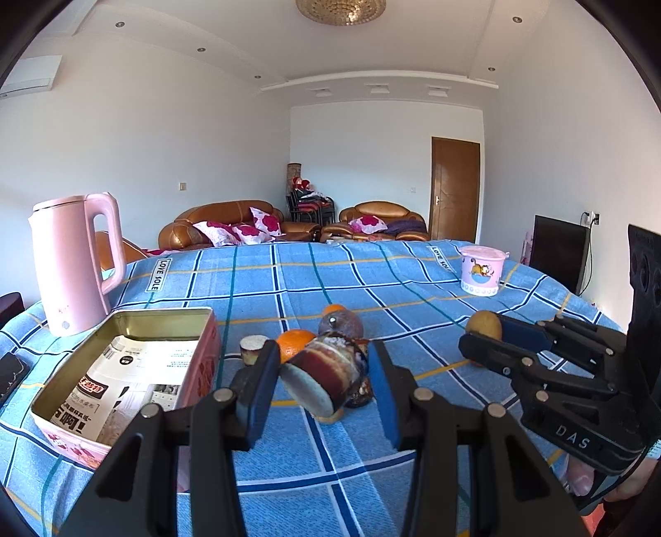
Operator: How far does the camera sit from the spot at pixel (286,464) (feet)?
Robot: 0.5 feet
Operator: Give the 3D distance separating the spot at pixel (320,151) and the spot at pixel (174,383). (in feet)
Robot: 15.3 feet
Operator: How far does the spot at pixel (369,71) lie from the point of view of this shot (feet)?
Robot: 8.7 feet
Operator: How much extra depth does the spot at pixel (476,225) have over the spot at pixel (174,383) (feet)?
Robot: 11.5 feet
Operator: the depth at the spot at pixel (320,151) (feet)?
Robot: 13.6 feet
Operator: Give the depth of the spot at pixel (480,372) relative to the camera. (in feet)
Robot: 0.7 feet
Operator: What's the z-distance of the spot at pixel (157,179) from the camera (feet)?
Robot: 6.6 feet
